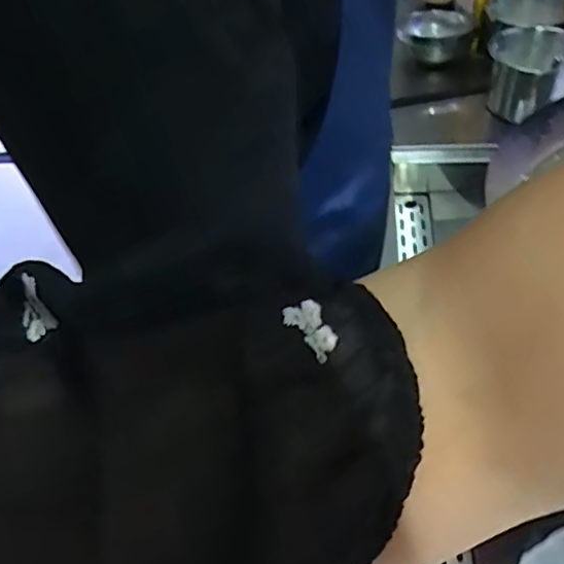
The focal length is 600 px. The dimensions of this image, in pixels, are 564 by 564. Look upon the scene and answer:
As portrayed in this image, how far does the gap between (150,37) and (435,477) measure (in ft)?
0.93

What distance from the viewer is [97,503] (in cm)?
11.5

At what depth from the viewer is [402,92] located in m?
1.18

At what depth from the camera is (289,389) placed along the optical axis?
12.7cm

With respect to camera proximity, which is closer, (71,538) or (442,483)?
(71,538)

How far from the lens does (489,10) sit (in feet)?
3.50

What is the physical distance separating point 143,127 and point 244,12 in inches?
4.10

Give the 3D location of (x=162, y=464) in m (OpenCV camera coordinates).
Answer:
(-0.023, 0.036, 0.118)

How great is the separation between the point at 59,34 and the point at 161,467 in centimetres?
21.4

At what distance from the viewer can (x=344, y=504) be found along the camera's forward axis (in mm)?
132

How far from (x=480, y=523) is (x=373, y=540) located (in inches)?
1.31

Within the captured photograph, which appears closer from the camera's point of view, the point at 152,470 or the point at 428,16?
the point at 152,470

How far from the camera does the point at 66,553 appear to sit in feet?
0.37

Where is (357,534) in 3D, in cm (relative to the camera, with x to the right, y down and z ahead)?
(1.7, 5.7, 13.5)

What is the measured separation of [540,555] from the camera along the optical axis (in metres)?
0.39

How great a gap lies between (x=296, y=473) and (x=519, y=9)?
1152 millimetres

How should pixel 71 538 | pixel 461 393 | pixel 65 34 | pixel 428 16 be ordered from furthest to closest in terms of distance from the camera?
pixel 428 16
pixel 65 34
pixel 461 393
pixel 71 538

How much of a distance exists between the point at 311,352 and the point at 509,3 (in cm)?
113.2

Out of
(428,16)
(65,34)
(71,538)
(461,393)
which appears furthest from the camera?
(428,16)

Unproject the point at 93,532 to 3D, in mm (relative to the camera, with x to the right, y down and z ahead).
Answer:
(-36, 47, 114)

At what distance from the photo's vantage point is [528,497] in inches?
5.90

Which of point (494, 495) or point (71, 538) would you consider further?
point (494, 495)

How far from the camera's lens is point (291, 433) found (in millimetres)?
125
